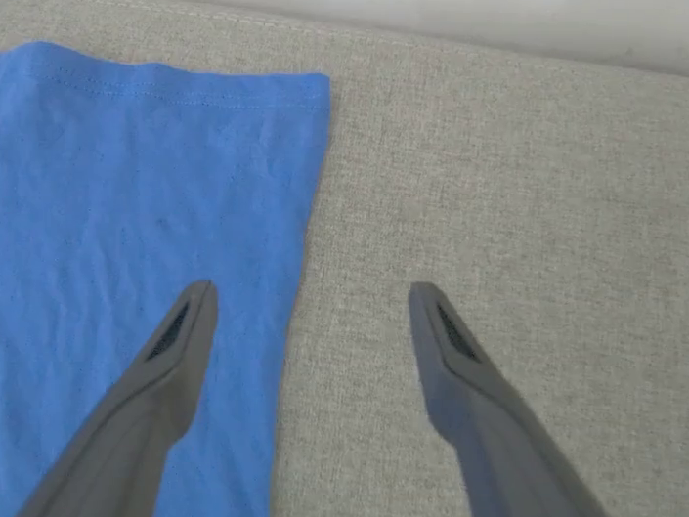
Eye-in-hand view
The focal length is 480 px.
* **nearer of point <274, 443> and point <122, 83>:** point <274, 443>
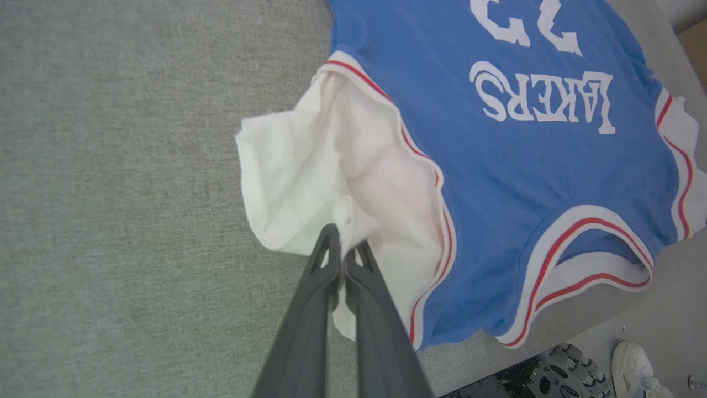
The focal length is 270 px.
* **nearer of point <260, 121> and point <453, 328>:** point <260, 121>
